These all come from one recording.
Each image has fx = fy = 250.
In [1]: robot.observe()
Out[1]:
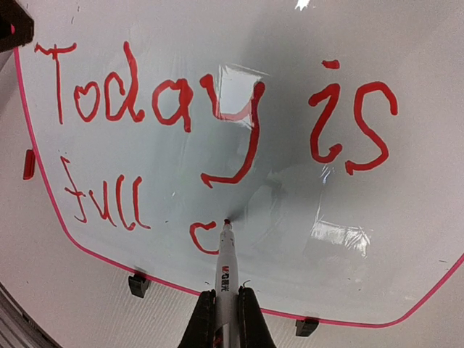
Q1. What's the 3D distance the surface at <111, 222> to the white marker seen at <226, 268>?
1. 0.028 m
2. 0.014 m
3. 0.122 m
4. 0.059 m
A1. 3

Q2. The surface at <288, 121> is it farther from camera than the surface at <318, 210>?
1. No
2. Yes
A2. 1

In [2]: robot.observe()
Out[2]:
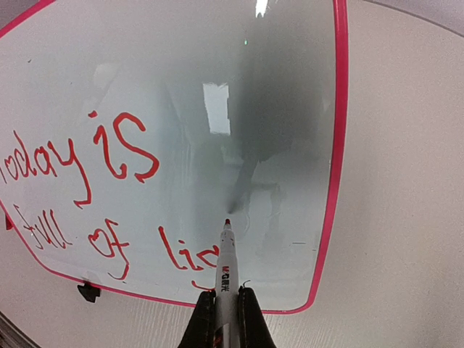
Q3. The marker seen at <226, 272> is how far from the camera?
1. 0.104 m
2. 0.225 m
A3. 1

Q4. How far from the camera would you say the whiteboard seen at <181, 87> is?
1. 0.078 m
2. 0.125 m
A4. 2

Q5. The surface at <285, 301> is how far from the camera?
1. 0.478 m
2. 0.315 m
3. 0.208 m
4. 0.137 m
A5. 3

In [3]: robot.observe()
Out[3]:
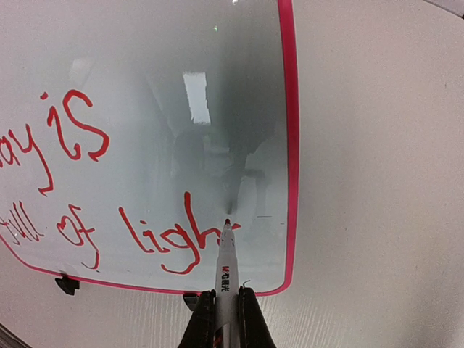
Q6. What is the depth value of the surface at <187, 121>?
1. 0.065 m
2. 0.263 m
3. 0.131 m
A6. 3

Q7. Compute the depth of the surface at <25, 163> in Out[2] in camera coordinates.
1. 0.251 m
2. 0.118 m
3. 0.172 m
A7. 3

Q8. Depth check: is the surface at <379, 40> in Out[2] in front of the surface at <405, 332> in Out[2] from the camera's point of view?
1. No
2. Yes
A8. 1

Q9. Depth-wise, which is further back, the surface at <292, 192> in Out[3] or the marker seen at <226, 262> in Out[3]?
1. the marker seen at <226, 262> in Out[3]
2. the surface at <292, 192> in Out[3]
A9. 2

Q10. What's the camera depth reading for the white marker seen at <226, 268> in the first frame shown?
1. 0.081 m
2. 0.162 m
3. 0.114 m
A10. 3

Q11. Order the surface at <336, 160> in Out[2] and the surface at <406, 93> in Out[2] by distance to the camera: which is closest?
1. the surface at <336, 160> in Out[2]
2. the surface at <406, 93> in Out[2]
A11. 1

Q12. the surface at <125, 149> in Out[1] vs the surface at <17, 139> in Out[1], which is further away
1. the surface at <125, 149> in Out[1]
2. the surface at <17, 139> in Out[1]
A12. 2

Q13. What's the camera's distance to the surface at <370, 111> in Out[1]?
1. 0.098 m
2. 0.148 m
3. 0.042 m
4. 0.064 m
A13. 1

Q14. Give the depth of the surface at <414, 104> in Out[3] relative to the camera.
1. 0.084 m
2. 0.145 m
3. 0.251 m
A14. 3

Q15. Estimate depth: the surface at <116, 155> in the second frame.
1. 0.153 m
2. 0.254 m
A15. 1

